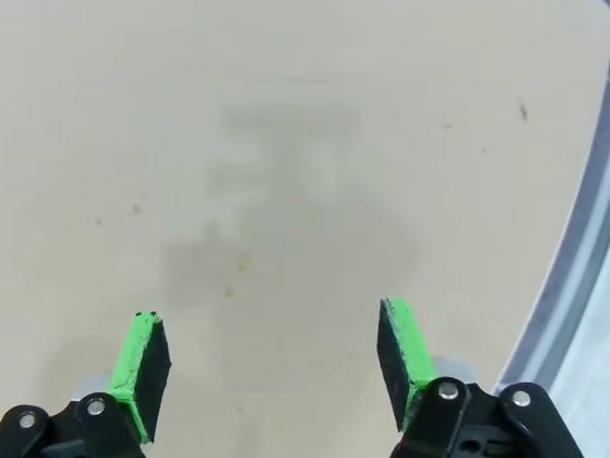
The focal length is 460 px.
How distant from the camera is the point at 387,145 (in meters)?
0.302

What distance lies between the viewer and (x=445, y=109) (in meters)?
0.304

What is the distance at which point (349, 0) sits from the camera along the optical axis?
0.281 meters

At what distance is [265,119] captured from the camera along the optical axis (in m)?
0.285

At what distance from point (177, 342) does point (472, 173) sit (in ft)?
0.792

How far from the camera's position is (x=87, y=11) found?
25.3 centimetres

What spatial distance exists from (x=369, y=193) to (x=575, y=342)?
112.0 centimetres

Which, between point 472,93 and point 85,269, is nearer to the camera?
point 85,269

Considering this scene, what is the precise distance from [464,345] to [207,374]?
7.78 inches

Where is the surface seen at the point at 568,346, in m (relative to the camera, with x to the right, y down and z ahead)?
(0.737, 0.324, 1.096)

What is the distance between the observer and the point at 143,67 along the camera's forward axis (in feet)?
0.874

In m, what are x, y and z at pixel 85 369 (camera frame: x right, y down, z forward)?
(-0.157, 0.103, 0.293)

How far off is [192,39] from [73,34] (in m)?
0.081

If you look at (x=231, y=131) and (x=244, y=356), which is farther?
(x=244, y=356)

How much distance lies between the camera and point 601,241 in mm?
1149

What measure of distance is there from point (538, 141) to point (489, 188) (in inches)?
2.32

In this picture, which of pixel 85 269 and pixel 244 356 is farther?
pixel 244 356

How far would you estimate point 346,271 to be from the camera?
31.2cm

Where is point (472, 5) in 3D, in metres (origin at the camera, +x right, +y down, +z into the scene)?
(0.127, -0.163, 0.294)

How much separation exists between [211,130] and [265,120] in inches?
1.39

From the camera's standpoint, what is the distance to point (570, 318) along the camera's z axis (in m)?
1.127
